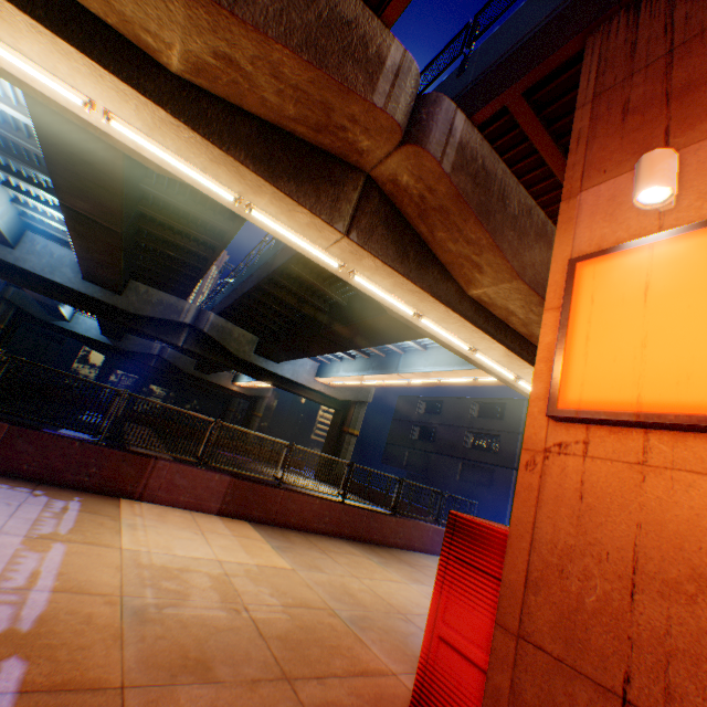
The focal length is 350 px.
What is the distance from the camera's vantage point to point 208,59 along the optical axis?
5098 millimetres

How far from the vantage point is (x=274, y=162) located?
20.3 ft

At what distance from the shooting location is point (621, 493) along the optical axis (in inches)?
105

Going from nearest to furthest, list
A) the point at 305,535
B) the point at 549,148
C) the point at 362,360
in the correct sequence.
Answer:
1. the point at 549,148
2. the point at 305,535
3. the point at 362,360

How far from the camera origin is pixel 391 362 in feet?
70.0

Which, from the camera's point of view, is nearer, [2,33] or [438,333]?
[2,33]

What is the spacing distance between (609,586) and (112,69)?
805 centimetres

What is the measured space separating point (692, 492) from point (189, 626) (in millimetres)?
4851

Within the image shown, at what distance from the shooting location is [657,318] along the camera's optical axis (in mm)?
2766

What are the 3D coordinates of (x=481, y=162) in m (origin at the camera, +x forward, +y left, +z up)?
(7.13, -2.57, 3.85)

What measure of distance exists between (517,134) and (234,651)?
9.77m

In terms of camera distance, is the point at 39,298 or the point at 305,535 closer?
the point at 305,535

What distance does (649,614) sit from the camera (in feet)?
7.54

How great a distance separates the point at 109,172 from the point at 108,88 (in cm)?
582

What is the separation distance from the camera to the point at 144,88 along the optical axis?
5156mm

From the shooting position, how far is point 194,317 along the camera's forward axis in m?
24.7

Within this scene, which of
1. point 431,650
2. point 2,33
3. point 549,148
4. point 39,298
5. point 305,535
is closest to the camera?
point 431,650

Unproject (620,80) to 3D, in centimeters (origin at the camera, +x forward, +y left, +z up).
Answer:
(429, -324, 332)

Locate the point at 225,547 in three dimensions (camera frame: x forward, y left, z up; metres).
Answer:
(6.77, 2.44, -3.71)

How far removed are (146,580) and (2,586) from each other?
1460 millimetres

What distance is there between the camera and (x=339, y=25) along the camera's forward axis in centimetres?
542

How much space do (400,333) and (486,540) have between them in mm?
11452
